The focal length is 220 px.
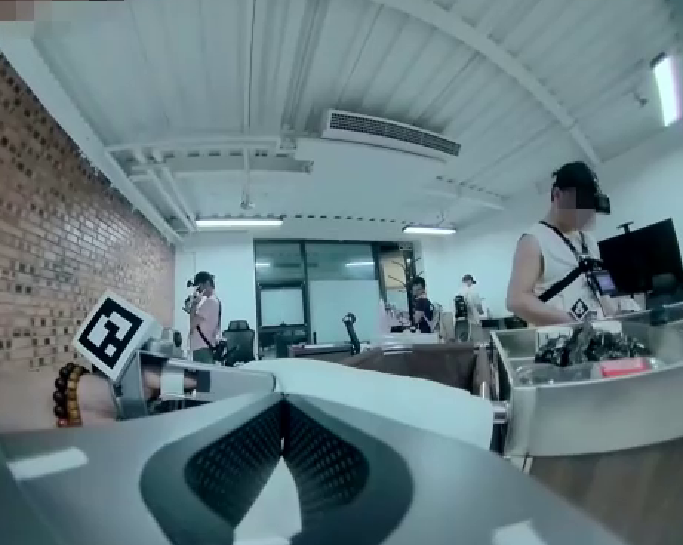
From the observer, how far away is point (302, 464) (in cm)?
8.8

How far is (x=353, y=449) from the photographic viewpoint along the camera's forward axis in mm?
67

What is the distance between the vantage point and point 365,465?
6.1 cm

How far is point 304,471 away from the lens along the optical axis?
3.39 inches

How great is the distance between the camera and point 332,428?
7.7cm
